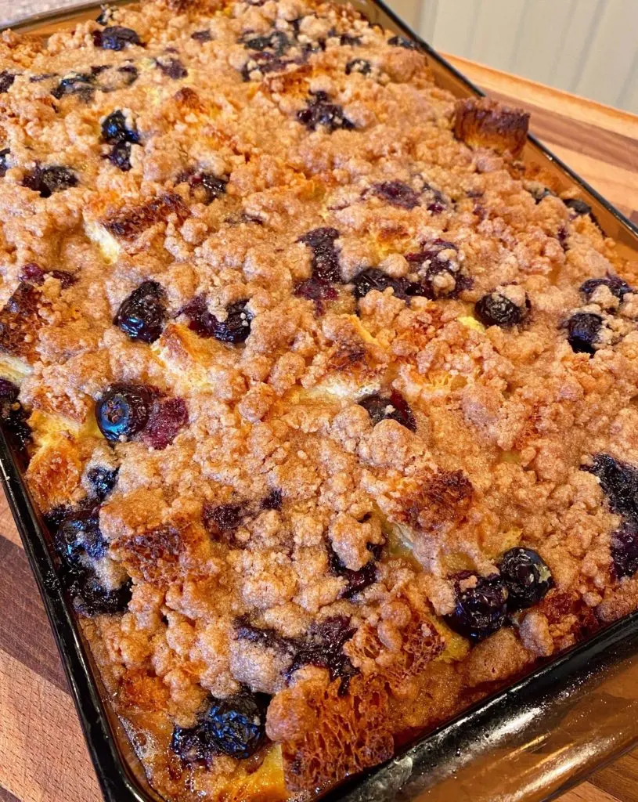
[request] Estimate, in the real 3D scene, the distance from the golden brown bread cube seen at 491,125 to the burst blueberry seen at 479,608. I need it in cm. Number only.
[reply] 18.9
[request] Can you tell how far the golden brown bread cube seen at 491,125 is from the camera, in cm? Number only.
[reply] 37.9
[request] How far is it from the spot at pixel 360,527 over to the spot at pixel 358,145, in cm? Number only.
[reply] 15.2
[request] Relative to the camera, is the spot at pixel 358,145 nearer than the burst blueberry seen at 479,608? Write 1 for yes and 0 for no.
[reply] 0
